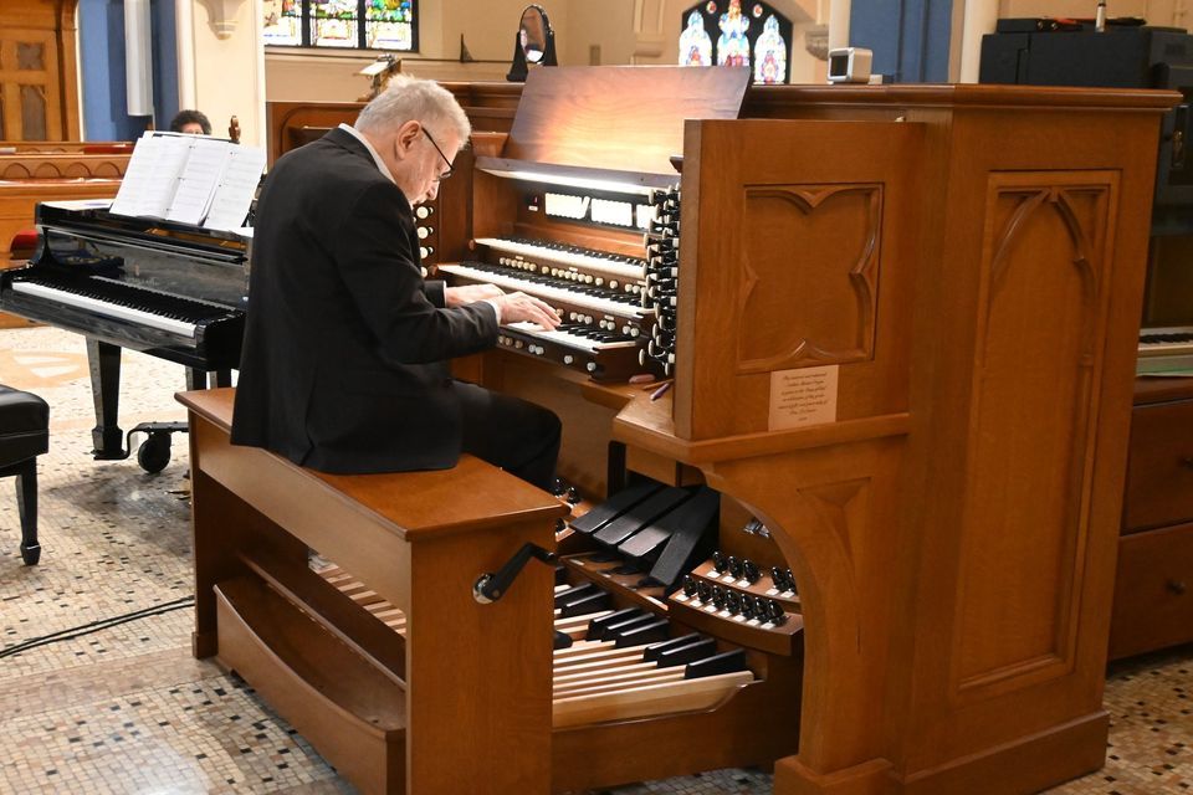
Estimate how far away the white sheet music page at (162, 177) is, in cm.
477.7
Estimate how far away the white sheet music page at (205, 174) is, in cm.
463.3
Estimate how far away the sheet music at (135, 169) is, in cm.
486.3
